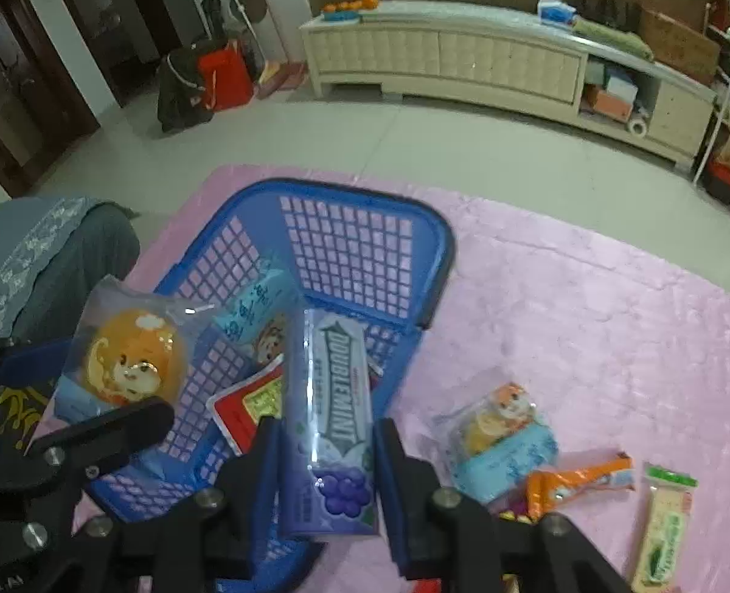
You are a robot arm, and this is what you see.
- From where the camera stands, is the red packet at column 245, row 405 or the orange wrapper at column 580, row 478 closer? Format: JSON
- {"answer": "orange wrapper"}
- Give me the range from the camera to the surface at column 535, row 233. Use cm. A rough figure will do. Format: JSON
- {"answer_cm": 38}
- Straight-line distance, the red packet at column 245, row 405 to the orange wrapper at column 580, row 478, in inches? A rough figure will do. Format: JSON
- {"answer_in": 11}
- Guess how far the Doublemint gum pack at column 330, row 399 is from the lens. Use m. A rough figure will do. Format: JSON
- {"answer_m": 0.11}
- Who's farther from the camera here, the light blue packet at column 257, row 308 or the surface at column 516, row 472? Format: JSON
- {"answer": "light blue packet at column 257, row 308"}
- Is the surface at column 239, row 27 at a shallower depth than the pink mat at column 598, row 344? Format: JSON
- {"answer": false}
